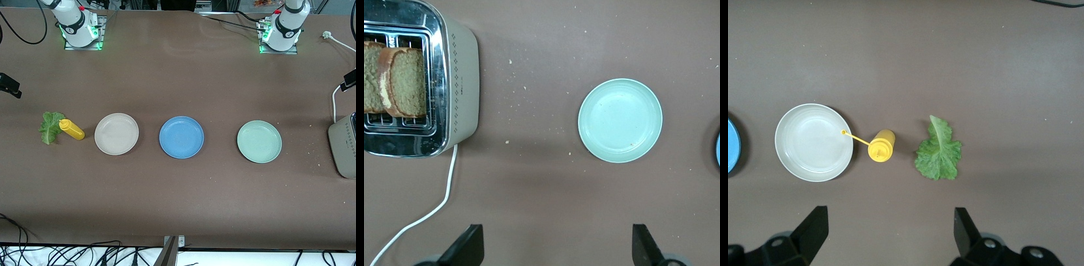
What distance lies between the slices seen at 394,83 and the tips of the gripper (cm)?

33.4 centimetres

